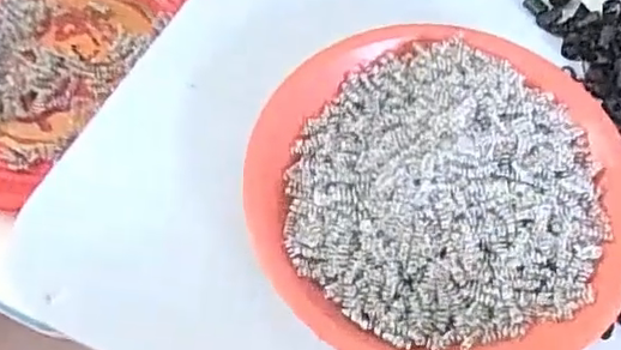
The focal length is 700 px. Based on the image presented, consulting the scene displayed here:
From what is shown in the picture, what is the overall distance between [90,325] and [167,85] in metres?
0.135

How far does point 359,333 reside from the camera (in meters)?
0.310

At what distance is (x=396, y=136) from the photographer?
0.356m

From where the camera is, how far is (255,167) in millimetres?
347

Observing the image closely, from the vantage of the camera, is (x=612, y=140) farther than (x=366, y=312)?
Yes

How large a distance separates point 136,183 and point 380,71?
0.143 metres

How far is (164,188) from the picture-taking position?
0.373 meters

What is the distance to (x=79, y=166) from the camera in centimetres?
36.5

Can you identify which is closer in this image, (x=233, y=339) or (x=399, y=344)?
(x=399, y=344)

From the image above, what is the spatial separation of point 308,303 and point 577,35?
0.775ft

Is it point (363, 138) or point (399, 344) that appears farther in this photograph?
point (363, 138)

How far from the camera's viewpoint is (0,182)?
0.429 m

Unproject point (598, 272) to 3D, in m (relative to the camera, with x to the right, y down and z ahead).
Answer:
(0.140, 0.047, 0.328)

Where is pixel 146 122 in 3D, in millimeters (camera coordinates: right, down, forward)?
(-87, -28, 380)

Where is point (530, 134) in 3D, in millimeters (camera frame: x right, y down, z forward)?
(114, -21, 354)

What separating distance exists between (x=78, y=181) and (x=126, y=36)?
0.164m

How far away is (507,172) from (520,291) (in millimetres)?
61

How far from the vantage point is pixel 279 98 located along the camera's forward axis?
1.202ft

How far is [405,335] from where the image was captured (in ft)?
1.024

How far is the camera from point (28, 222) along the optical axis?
350 mm

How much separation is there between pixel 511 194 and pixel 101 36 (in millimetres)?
305
